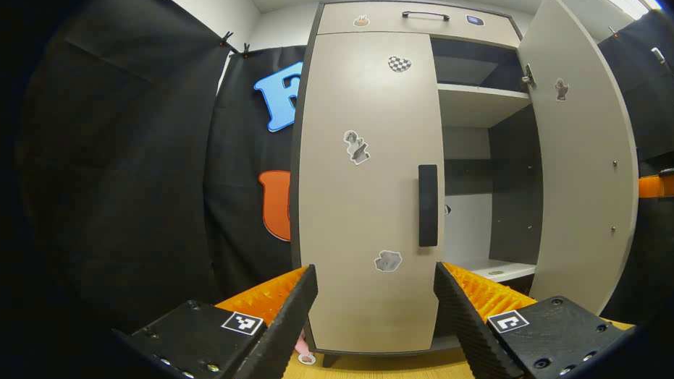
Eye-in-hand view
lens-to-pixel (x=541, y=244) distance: 30.4 centimetres.
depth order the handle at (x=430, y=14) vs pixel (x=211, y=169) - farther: Pixel (x=211, y=169).
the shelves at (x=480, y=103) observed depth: 36.5 centimetres.
